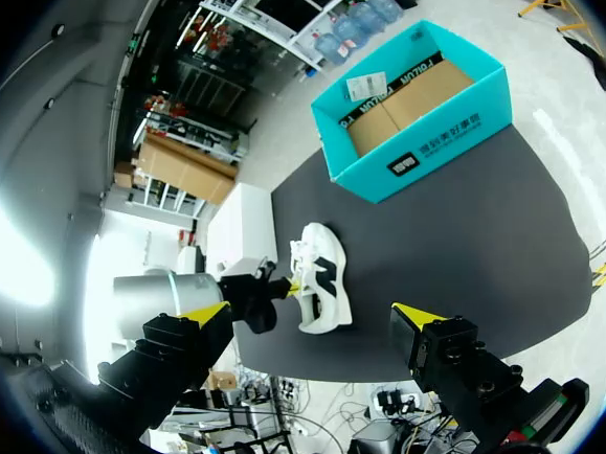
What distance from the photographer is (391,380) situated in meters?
0.368

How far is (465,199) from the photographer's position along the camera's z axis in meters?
0.344

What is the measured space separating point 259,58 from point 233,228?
3.403 metres

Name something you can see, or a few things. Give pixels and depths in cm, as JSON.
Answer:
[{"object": "shoebox", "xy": [426, 155], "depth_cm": 36.1}, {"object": "tabletop", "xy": [467, 253], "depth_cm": 32.4}, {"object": "shoe", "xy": [321, 281], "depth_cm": 49.4}]

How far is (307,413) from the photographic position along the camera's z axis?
138.5 cm

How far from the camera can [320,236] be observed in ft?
1.833

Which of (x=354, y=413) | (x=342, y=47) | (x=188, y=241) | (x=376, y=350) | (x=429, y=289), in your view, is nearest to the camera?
(x=429, y=289)

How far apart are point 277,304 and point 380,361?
1.343ft

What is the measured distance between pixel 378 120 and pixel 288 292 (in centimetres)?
49.9

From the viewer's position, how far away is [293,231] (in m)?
0.732

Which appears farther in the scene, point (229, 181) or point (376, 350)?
point (229, 181)

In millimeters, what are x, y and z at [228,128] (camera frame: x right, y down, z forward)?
(-1327, -1745, 3498)

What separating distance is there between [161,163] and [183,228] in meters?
2.310

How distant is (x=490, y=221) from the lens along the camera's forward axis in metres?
0.297

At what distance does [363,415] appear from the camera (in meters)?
1.034

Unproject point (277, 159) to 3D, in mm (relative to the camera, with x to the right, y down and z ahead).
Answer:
(-308, -817, 2592)

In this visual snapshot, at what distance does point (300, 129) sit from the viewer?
236.1 centimetres

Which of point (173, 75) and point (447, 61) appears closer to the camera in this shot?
point (447, 61)
